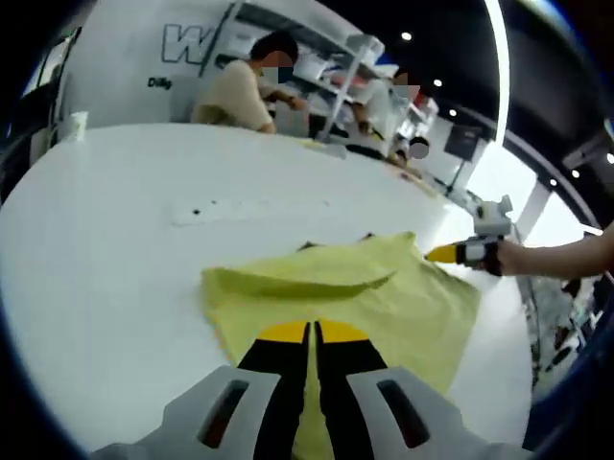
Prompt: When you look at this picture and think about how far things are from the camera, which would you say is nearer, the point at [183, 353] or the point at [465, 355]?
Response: Should be the point at [183, 353].

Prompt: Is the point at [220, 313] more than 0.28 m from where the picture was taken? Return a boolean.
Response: false

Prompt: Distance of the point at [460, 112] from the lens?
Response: Estimated at 3.504 m.

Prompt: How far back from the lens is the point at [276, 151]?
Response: Estimated at 0.583 m.

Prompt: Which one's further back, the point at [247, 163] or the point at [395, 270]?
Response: It would be the point at [247, 163].

